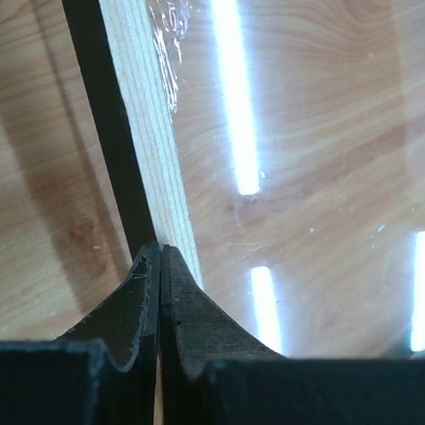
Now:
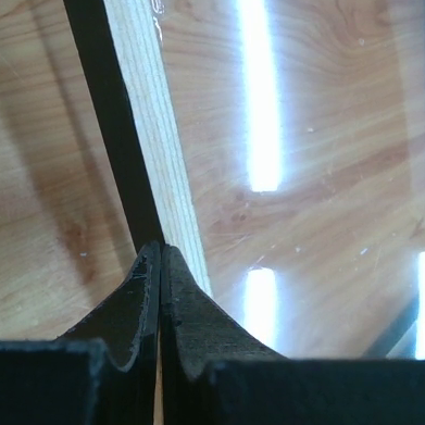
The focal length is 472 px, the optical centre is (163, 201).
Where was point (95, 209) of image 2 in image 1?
[105, 203]
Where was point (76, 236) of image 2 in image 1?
[88, 230]
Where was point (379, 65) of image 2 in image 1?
[396, 37]
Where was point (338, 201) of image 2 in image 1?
[354, 179]
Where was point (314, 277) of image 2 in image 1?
[330, 256]
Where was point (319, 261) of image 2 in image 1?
[334, 240]
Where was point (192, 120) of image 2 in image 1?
[200, 108]
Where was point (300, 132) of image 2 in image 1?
[312, 112]
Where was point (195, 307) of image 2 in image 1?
on the gripper
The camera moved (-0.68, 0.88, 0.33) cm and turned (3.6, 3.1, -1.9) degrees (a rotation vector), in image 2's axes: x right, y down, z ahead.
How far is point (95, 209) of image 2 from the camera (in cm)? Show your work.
In image 1: (105, 203)
Lens distortion: small
Without the rotation = (105, 203) rotated by (-3.6, -3.1, 1.9) degrees = (78, 230)
Shift in y = 230 - 209 = 21 px
Pixels from centre = 230 - 201 = 29 px
Depth = (focal length * move down - pixels from centre * move ahead) / shift = (472 * 0.88 - 29 * 0.33) / 21 = (415.36 - 9.57) / 21 = 405.79 / 21 = 19.3 cm
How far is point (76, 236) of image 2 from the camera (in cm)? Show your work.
In image 1: (88, 230)
Lens distortion: small
Without the rotation = (88, 230) rotated by (-3.6, -3.1, 1.9) degrees = (60, 257)
Shift in y = 257 - 236 = 21 px
Pixels from centre = 257 - 201 = 56 px
Depth = (focal length * move down - pixels from centre * move ahead) / shift = (472 * 0.88 - 56 * 0.33) / 21 = (415.36 - 18.48) / 21 = 396.88 / 21 = 18.9 cm
